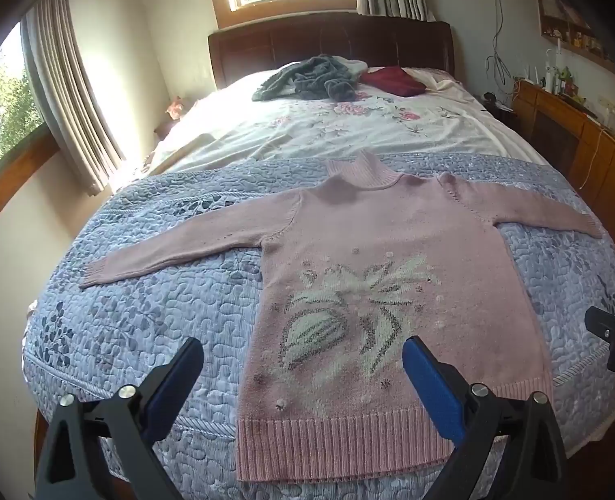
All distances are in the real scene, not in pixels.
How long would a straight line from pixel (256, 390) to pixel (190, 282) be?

Approximately 9 inches.

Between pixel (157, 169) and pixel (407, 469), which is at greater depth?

Pixel (157, 169).

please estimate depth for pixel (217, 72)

Approximately 58 inches.

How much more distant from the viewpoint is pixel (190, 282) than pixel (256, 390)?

Approximately 5 inches.

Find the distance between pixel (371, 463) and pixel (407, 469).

Approximately 2 inches.

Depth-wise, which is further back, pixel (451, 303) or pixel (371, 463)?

Pixel (451, 303).

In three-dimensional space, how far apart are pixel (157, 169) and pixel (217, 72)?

Approximately 52 inches.

